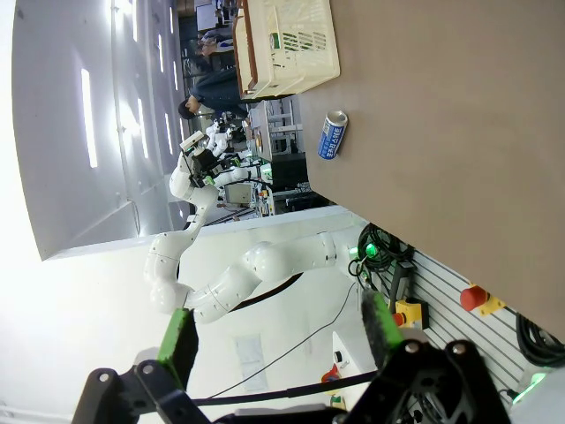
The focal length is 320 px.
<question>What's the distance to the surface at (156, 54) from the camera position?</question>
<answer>It's roughly 5.200 m from the lens.</answer>
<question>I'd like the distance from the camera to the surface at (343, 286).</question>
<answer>It's roughly 2.084 m from the lens.</answer>
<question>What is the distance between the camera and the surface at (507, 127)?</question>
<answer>The camera is 0.274 m from the surface at (507, 127).</answer>
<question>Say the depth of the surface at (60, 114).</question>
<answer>I'd estimate 2.232 m.</answer>
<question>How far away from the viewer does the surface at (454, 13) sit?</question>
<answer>Estimated at 0.295 m.</answer>
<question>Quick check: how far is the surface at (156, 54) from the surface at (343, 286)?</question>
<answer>The distance is about 5.546 m.</answer>
